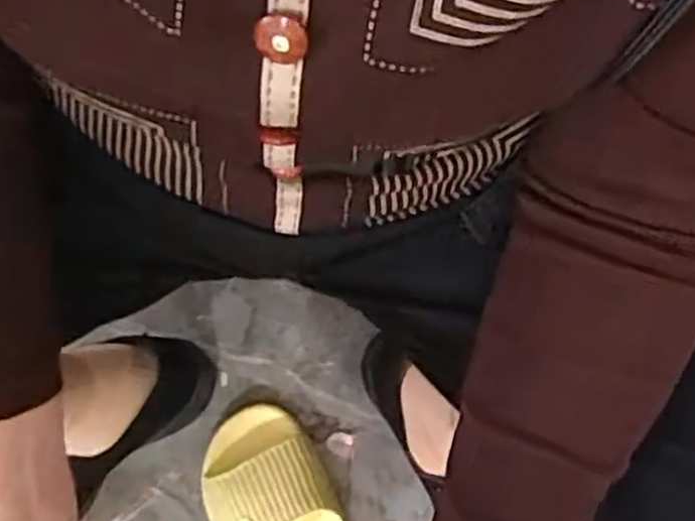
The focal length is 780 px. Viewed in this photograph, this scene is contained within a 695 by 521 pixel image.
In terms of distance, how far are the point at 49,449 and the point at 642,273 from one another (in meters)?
0.255

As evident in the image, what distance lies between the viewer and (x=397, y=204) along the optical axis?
14.87 inches

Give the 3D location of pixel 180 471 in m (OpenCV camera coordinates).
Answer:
(-0.148, 0.188, 0.674)

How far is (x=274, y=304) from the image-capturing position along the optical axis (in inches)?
28.36

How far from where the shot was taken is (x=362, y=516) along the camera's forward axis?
664mm

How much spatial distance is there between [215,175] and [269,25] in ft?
0.476

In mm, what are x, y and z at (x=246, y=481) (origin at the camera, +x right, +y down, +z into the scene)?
(-84, 185, 630)

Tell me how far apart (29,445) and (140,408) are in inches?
11.98

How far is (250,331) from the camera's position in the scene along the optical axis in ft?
2.347

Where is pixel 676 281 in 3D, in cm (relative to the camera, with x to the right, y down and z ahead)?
(13.0, 1.0, 31.0)

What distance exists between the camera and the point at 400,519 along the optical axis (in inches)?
25.95

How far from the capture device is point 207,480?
646mm

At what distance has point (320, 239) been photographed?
15.41 inches

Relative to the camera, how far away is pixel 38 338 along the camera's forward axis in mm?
346

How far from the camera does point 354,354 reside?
70.4 cm
